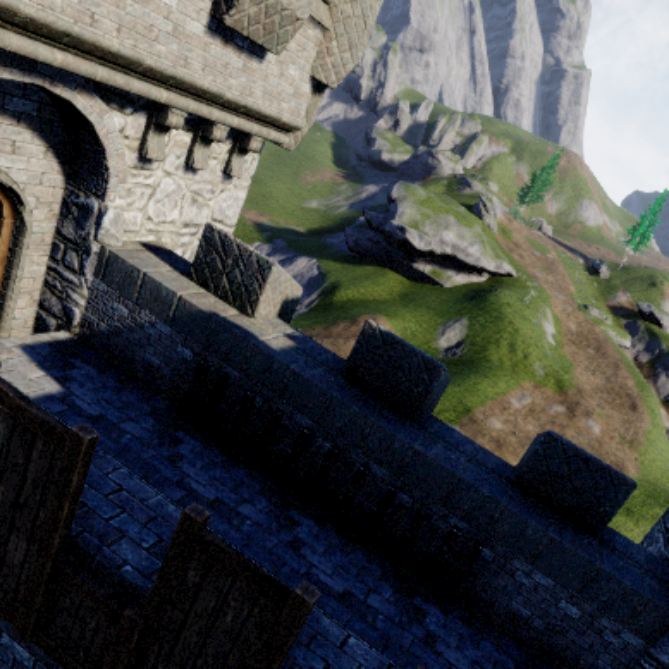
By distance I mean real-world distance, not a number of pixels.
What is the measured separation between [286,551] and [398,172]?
73063 millimetres

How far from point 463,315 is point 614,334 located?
63.0 feet

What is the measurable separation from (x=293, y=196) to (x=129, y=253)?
64.8 m

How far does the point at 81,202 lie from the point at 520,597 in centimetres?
862

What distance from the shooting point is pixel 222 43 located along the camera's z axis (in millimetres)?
8680

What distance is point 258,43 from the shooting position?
8.87 m

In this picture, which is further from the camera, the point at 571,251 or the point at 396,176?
the point at 396,176

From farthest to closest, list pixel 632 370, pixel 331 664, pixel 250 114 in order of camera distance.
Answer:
pixel 632 370 → pixel 250 114 → pixel 331 664

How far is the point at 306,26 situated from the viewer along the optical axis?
9.96 m

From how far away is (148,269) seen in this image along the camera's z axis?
905cm

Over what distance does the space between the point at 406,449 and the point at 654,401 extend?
42436 millimetres

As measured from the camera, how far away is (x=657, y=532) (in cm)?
845

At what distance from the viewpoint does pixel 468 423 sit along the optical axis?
32.2 m

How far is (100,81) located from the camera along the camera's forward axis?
756 cm

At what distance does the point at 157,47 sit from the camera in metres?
7.85

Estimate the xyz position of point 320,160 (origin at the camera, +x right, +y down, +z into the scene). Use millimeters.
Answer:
(-1286, -23765, 80600)

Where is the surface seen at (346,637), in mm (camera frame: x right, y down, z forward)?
(117, 2779, 4817)

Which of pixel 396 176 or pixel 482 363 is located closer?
pixel 482 363

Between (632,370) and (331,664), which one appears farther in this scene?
(632,370)

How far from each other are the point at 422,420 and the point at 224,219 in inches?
237

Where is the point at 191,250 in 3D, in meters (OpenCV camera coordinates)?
(-2.63, -1.54, 11.25)

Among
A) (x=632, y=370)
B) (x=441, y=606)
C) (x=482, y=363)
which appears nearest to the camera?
(x=441, y=606)

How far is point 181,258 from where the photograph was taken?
1006cm
